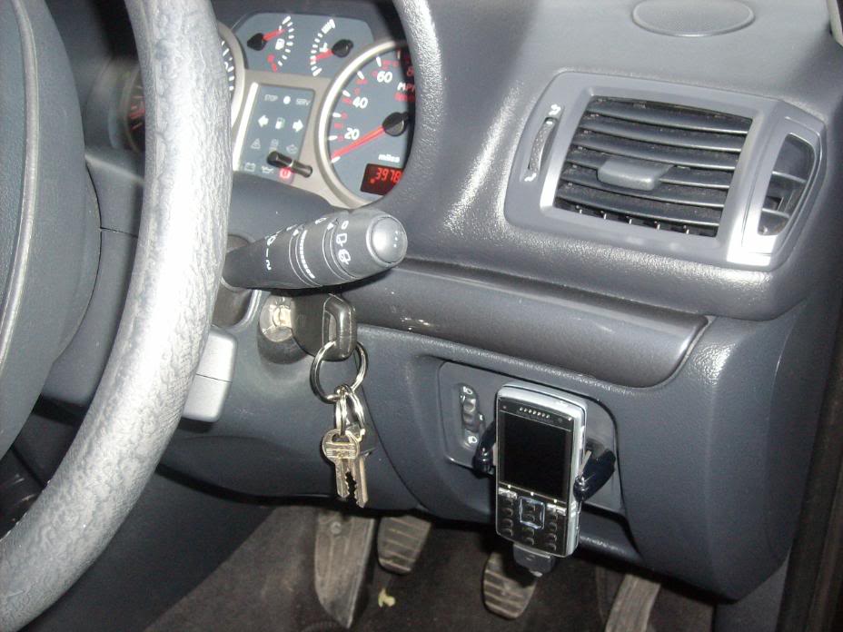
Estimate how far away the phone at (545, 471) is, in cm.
55.8
